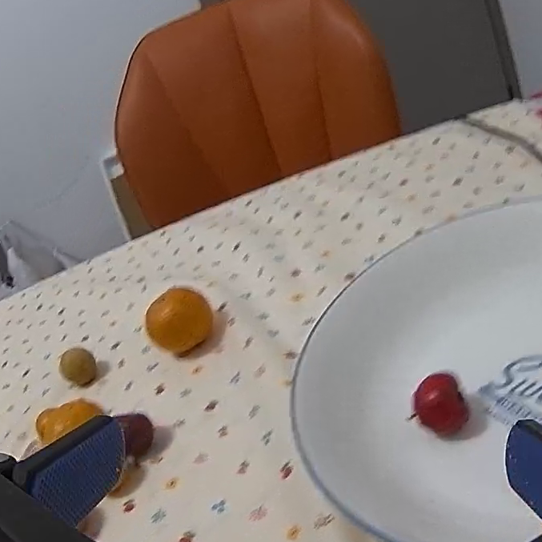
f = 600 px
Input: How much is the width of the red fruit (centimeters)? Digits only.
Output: 2.7
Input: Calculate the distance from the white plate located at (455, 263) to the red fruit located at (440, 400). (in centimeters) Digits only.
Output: 9.6
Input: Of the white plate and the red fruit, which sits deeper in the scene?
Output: white plate
